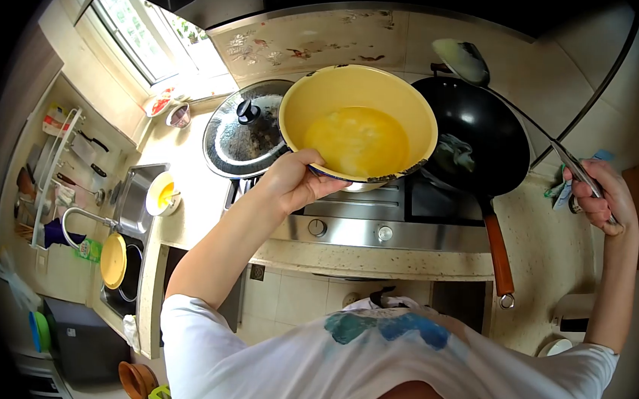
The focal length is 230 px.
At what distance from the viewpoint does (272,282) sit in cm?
138.7

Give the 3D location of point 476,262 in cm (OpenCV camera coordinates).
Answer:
(39.2, 15.4, 47.4)

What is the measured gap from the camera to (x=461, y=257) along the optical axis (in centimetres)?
48.5

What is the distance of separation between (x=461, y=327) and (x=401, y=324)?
0.090m

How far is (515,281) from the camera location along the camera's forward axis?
0.422 meters

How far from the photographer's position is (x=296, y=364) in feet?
0.646

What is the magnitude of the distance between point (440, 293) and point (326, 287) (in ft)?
2.150

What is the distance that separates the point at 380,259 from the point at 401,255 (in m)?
0.052

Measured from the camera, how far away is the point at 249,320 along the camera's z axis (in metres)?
1.329

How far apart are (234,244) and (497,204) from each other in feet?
2.132

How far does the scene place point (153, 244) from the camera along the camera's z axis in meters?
0.684

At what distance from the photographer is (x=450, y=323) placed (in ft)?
0.866

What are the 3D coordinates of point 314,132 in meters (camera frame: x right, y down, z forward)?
(-0.010, -0.130, 0.442)

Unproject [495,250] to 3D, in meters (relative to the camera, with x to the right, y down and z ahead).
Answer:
(0.289, 0.081, 0.298)

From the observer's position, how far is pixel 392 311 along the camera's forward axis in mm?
341

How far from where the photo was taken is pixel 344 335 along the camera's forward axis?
25.3 cm

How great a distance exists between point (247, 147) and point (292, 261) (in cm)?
29.7
